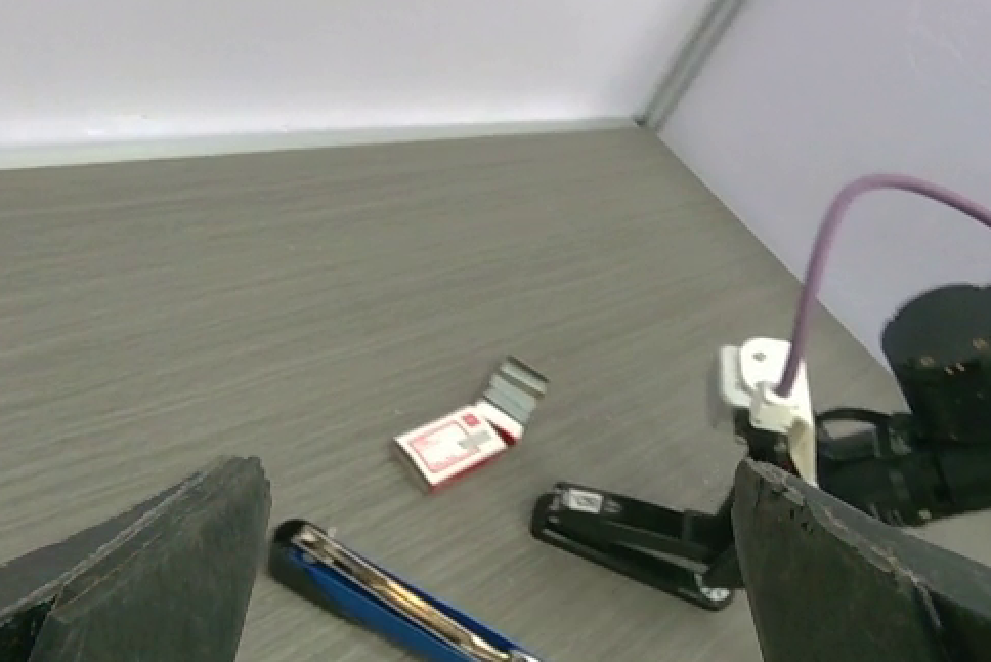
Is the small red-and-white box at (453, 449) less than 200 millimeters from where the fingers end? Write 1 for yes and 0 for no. 0
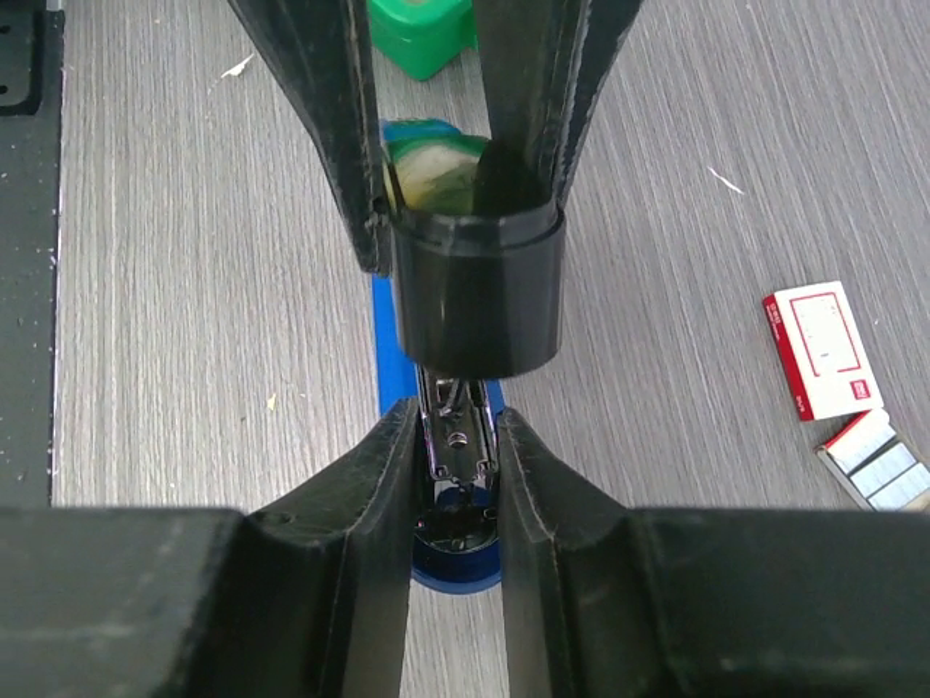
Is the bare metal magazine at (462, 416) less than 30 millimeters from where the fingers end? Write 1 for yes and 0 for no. 1
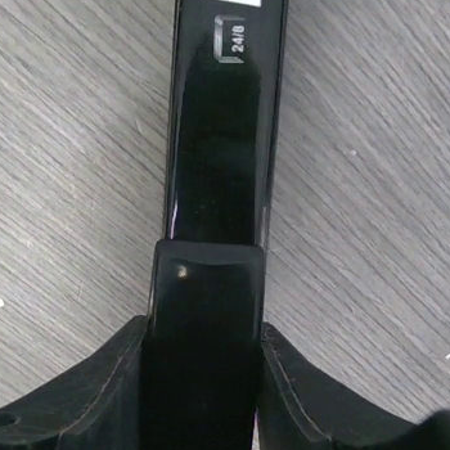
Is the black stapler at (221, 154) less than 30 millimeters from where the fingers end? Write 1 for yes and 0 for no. 0
